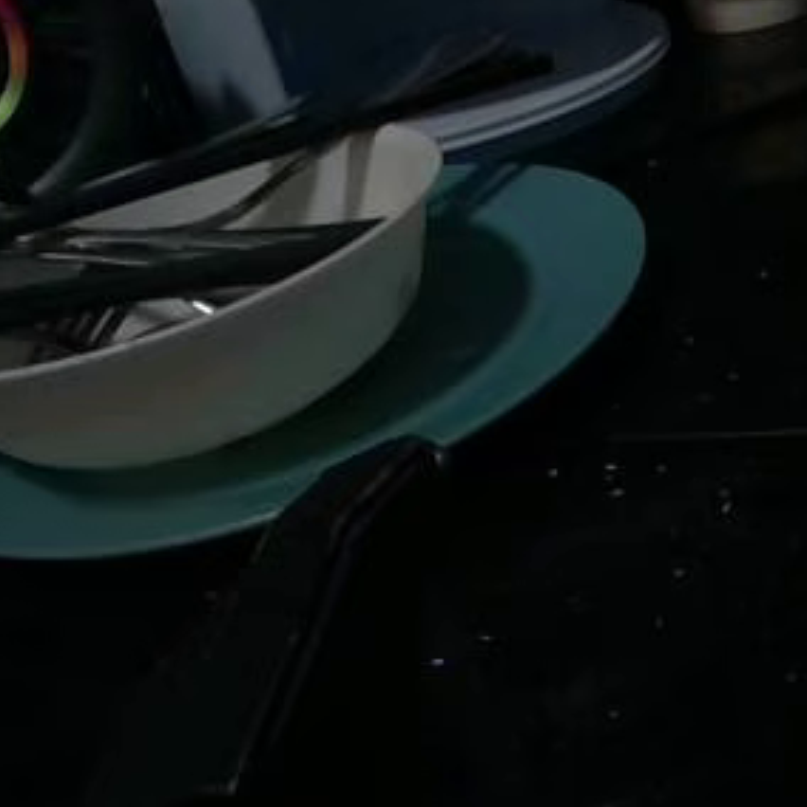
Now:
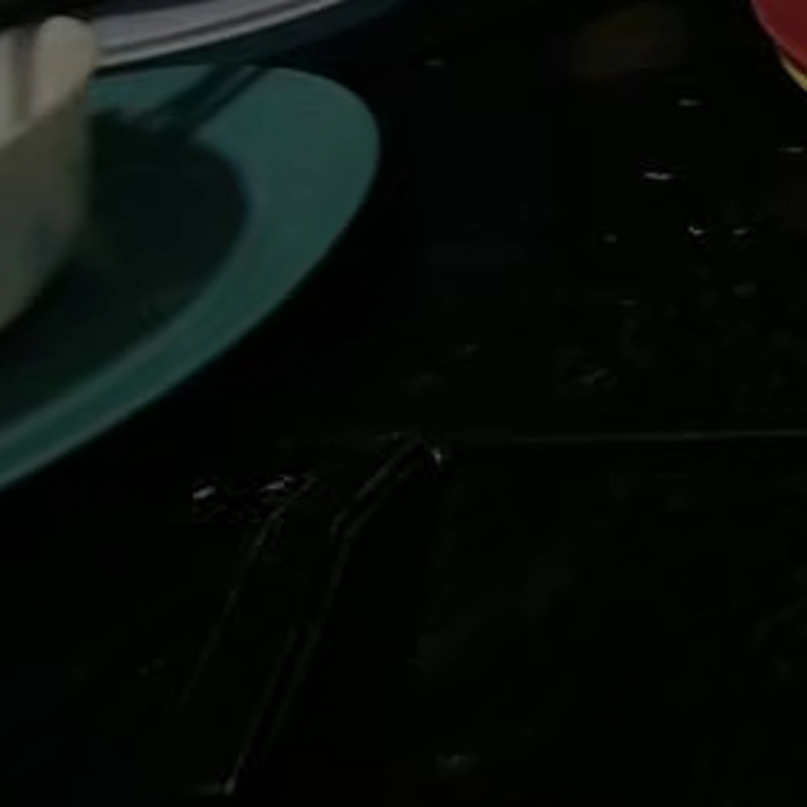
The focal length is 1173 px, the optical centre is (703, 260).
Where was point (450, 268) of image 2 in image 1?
[708, 317]
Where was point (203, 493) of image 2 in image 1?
[553, 472]
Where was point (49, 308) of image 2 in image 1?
[392, 348]
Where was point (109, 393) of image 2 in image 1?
[470, 403]
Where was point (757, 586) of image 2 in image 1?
out of view
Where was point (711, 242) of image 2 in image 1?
out of view
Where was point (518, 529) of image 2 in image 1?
out of view
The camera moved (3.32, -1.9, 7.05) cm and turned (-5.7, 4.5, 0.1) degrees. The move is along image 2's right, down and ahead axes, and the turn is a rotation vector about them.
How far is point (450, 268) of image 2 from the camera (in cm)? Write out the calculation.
Same point in image 1: (708, 317)
Lens distortion: small
Corrected for the turn = (708, 317) rotated by (5.7, -4.5, -0.1) degrees = (616, 200)
Disparity in x = 616 - 450 = 166 px
Pixels from centre = 616 - 703 = -87 px
Depth = (focal length * move right - pixels from centre * move ahead) / disparity = (1173 * 3.32 - (-87) * 7.05) / 166 = (3894.36 - (-613.35)) / 166 = 4507.71 / 166 = 27.2 cm
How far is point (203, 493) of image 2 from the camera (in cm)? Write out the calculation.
Same point in image 1: (553, 472)
Lens distortion: small
Corrected for the turn = (553, 472) rotated by (5.7, -4.5, -0.1) degrees = (461, 356)
Disparity in x = 461 - 203 = 258 px
Pixels from centre = 461 - 703 = -242 px
Depth = (focal length * move right - pixels from centre * move ahead) / disparity = (1173 * 3.32 - (-242) * 7.05) / 258 = (3894.36 - (-1706.1)) / 258 = 5600.46 / 258 = 21.7 cm
